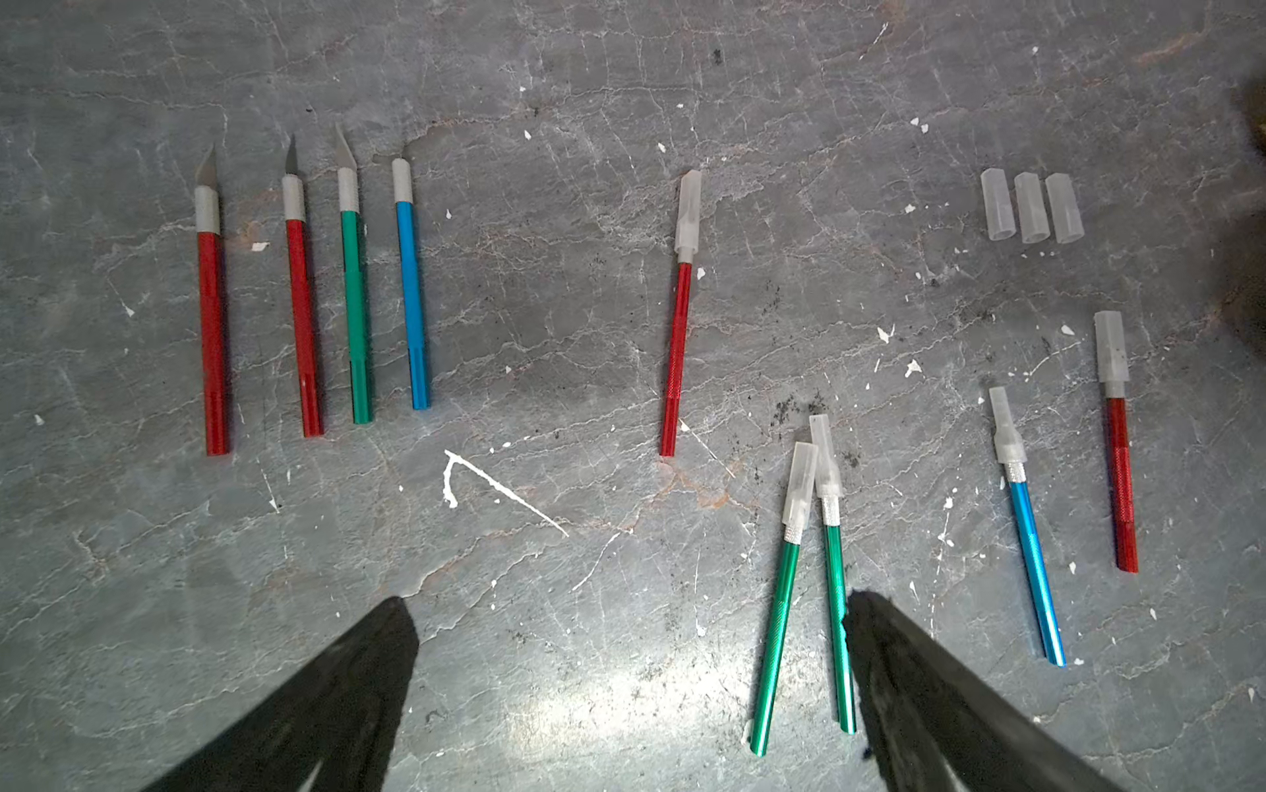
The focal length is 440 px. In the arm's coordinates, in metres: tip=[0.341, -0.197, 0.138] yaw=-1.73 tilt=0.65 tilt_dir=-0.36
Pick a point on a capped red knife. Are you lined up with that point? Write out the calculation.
Capped red knife: pixel (678, 344)
Going straight down, the gripper lands at: (593, 534)
Error right in the image ~ 0.042 m
Error up in the image ~ 0.088 m
Image right, in the arm's axes = (cos(yaw), sin(yaw)) = (cos(-1.73), sin(-1.73)) = (-0.159, -0.987)
Image up, in the arm's axes = (-sin(yaw), cos(yaw)) = (0.987, -0.159)
Move = error right * image right + error up * image up = 0.042 * (-0.159, -0.987) + 0.088 * (0.987, -0.159) = (0.080, -0.055) m
New position = tip + move = (0.341, -0.197) + (0.080, -0.055) = (0.421, -0.252) m
Distance to move = sqrt(0.080**2 + (-0.055)**2) = 0.097 m
Lined up (within 0.02 m)? 0.097 >= 0.02, so no
